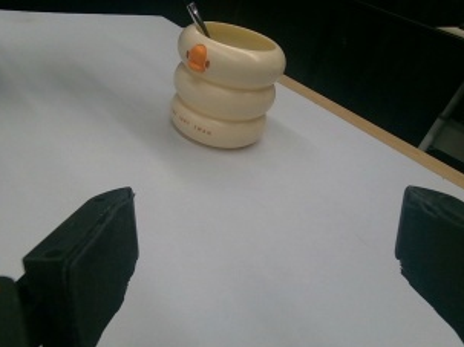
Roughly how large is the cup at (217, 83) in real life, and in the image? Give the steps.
True span ≈ 9.8 cm
Opposite edges: (175, 71), (273, 100)
Span in pixels = √((273 - 175)² + (100 - 71)²) = 102 px
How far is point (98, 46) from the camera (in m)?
0.47
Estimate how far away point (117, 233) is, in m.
0.08
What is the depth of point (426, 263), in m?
0.09
